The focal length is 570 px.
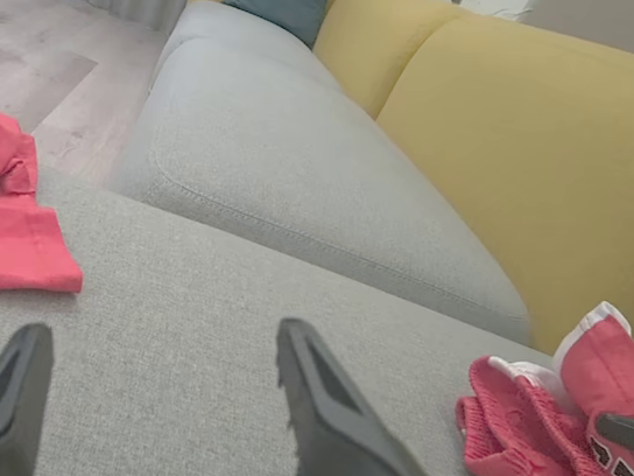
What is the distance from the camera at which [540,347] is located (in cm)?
84.2

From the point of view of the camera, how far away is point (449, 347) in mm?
472

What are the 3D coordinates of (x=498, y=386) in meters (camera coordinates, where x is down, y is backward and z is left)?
(0.084, -0.349, -0.099)

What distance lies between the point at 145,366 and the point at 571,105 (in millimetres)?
917

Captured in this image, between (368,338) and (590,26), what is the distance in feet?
4.91

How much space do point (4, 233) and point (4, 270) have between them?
49 mm

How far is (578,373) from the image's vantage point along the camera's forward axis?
1.065ft

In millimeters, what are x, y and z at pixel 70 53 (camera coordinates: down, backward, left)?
(-766, -2218, 987)

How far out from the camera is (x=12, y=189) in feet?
1.14

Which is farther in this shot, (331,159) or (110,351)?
(331,159)

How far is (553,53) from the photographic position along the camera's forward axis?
1173 mm

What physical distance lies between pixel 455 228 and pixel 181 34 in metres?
1.16

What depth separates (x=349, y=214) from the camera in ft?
2.44

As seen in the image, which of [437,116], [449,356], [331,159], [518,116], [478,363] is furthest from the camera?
[437,116]

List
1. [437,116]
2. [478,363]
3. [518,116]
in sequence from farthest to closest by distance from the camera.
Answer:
[437,116]
[518,116]
[478,363]

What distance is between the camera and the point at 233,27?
6.455ft

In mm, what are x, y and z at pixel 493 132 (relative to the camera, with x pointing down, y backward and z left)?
(-190, -1176, -310)

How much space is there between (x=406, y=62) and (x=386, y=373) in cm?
152.3

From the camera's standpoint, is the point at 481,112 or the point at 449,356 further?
the point at 481,112

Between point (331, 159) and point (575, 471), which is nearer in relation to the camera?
point (575, 471)

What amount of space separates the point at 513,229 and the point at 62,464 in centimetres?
88.8

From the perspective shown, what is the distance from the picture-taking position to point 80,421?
0.22 m

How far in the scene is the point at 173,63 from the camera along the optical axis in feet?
4.14
